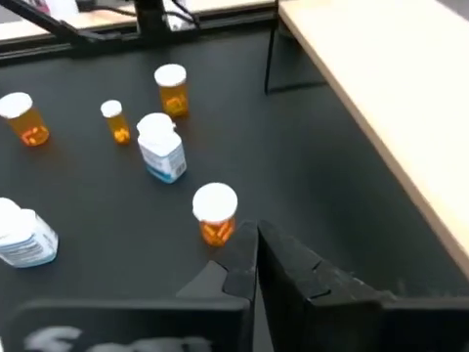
If you cut the photo vertically between the white cap located at (x=215, y=199) and the tiny translucent orange pill bottle located at (x=110, y=107), would the tiny translucent orange pill bottle located at (x=110, y=107) be on the right-hand piece?
a: yes
b: no
Answer:
b: no
Suppose a calibration error shifted a marker from the white cap located at (x=215, y=199) to the tiny translucent orange pill bottle located at (x=110, y=107). In which direction is the shift, right or left?
a: left
b: right
Answer:
a: left
Suppose the picture is drawn on a screen starting at its top row. Which shows up first, the white cap located at (x=215, y=199) or the tiny translucent orange pill bottle located at (x=110, y=107)?
a: the tiny translucent orange pill bottle
b: the white cap
Answer:
a: the tiny translucent orange pill bottle
